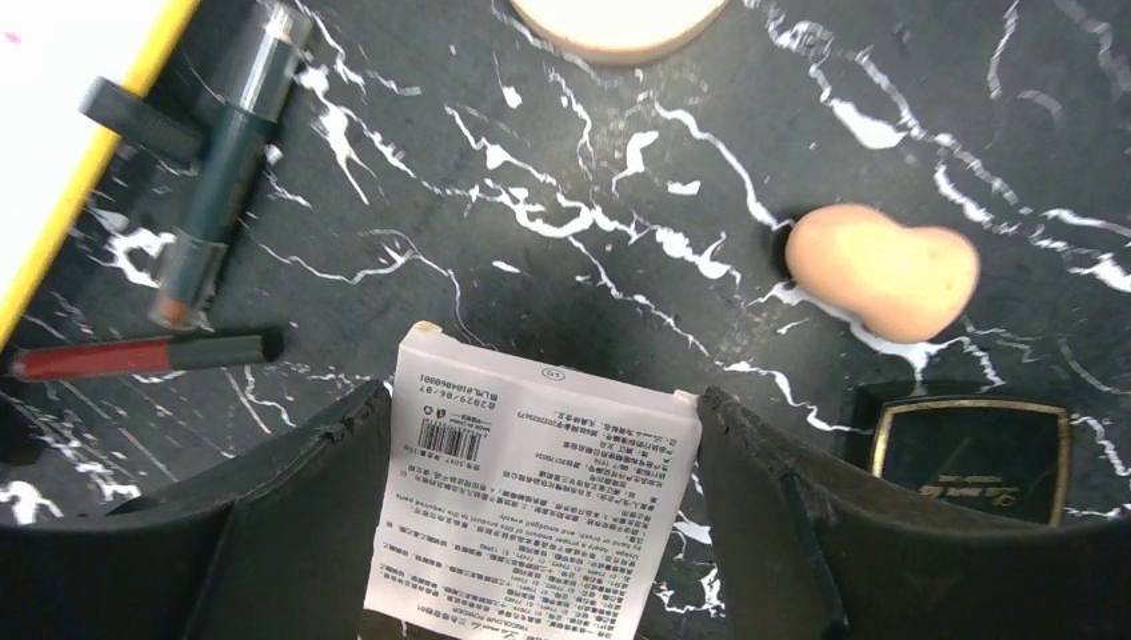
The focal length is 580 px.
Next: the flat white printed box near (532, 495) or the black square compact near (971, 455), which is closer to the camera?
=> The flat white printed box
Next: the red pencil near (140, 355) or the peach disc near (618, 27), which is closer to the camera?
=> The peach disc
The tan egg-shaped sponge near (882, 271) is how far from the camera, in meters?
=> 0.172 meters
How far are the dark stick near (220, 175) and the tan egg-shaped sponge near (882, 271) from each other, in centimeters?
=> 21.9 centimeters
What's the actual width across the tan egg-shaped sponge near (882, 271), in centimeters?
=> 3.4 centimeters
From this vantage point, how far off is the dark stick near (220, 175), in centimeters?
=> 19.8 centimeters
